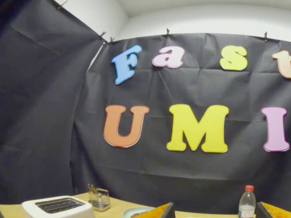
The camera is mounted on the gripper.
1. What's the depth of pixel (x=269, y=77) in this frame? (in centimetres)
around 85.9cm
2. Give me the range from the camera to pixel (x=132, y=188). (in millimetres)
around 921mm
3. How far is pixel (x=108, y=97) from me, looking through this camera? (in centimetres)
around 126.7cm
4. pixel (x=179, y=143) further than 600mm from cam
yep
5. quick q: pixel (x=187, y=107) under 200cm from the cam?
yep
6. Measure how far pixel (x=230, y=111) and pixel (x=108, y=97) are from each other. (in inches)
around 35.0in
